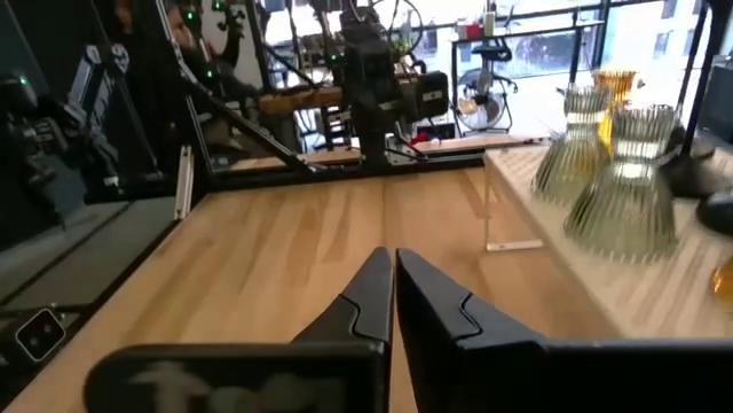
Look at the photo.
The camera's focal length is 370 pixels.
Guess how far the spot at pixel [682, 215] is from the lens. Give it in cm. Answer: about 28.4 centimetres
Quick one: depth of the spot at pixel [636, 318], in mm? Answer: about 202 millimetres
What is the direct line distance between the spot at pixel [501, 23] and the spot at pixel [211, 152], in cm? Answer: about 441.5 centimetres
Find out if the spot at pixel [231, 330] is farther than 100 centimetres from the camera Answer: no
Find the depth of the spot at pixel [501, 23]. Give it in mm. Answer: about 4258 millimetres
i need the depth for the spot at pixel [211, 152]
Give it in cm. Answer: about 79.5 centimetres
